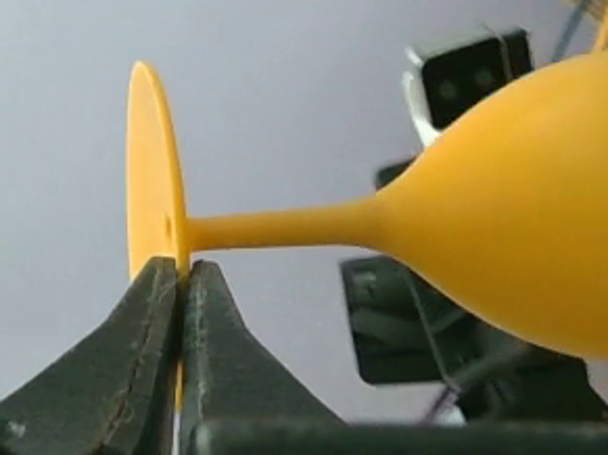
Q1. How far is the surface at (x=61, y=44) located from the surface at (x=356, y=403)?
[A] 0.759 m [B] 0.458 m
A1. [B] 0.458 m

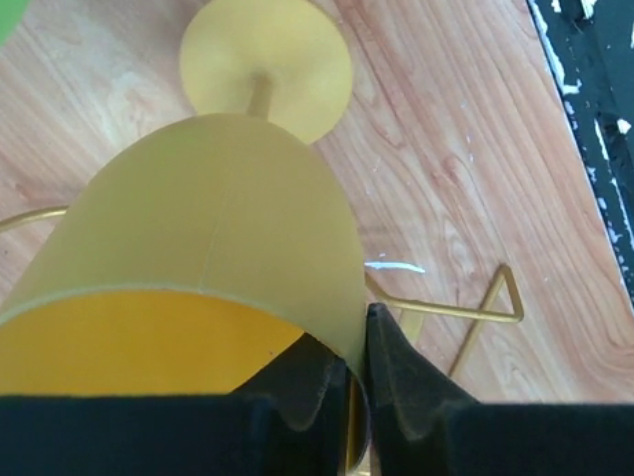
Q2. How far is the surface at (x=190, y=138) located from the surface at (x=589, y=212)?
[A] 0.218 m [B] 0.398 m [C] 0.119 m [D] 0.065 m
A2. [A] 0.218 m

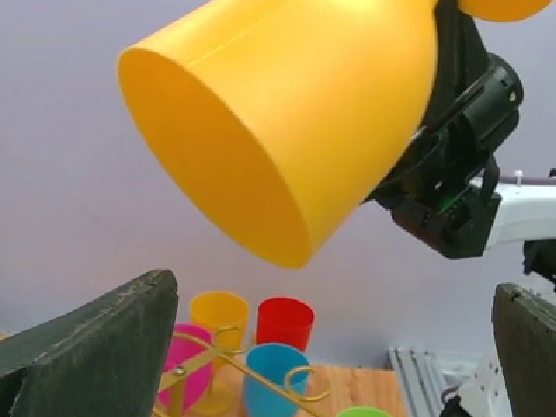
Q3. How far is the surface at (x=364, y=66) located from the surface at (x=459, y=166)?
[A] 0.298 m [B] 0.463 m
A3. [A] 0.298 m

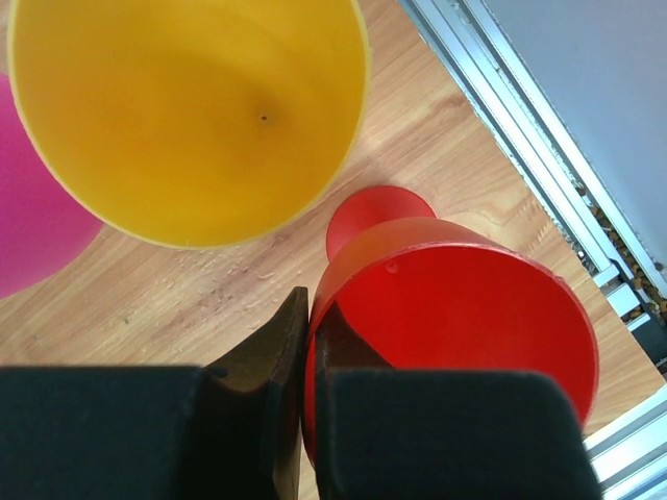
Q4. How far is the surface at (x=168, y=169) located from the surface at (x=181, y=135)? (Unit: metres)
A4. 0.025 m

